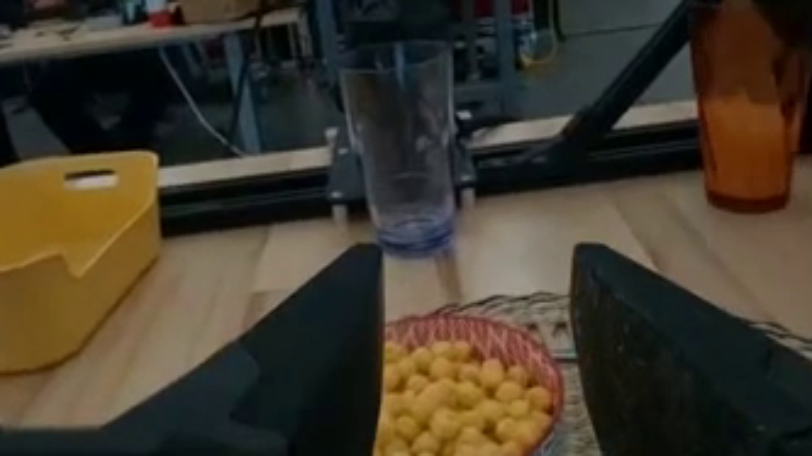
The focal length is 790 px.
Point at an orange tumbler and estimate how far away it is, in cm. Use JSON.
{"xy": [752, 57], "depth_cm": 55.4}
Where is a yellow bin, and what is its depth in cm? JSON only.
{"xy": [64, 264], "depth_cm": 48.7}
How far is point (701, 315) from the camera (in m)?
0.08
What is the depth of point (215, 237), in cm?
65.5
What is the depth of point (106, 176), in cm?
63.6
